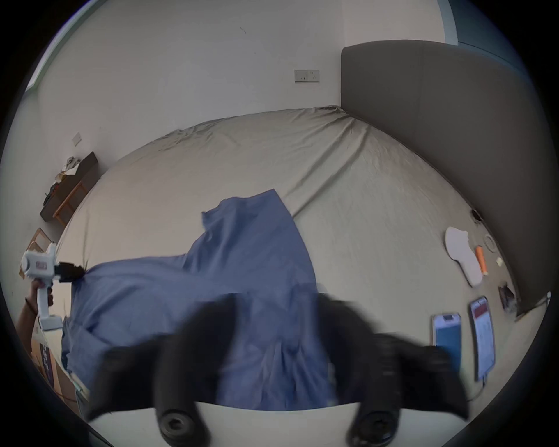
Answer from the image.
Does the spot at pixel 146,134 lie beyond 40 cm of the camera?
yes
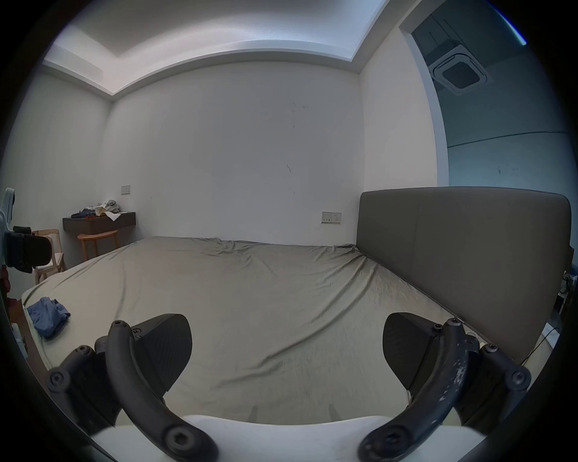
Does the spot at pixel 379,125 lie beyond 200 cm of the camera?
no
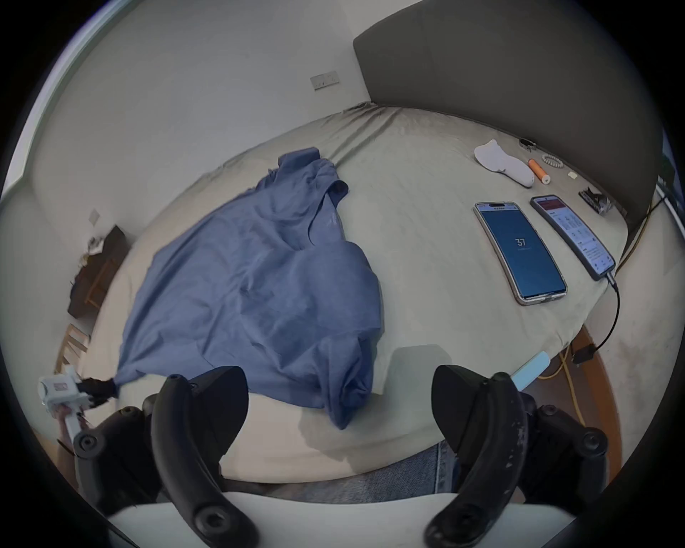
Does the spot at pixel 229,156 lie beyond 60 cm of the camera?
yes
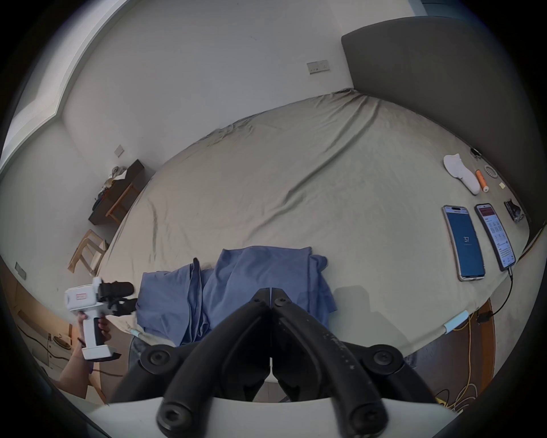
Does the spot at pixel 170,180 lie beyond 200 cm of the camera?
no
